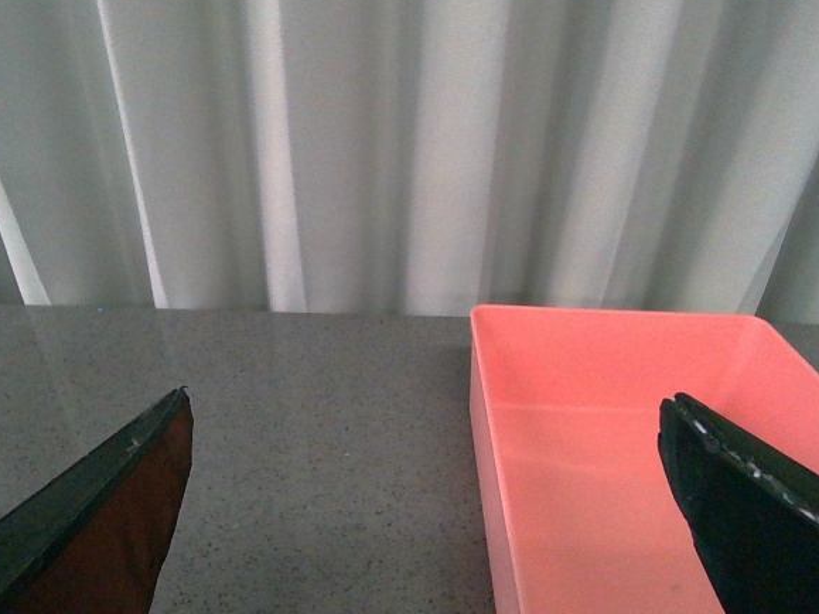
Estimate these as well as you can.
[request] Report fingertip-to-smooth pink plastic-looking bin at pixel (587, 532) range.
[reply] Around 0.375 m
